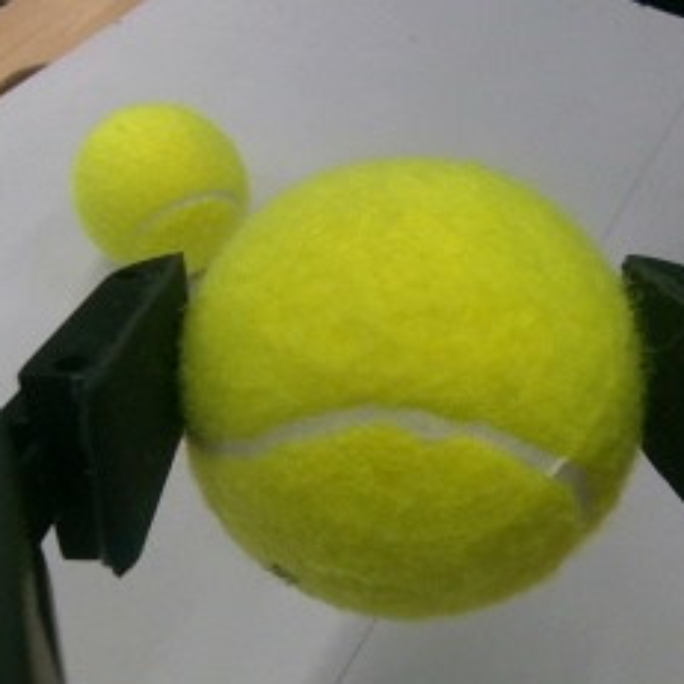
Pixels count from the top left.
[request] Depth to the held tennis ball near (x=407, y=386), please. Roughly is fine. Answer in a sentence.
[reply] The depth of the held tennis ball near (x=407, y=386) is 0.08 m.
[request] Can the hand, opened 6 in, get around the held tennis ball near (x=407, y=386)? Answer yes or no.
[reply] Yes.
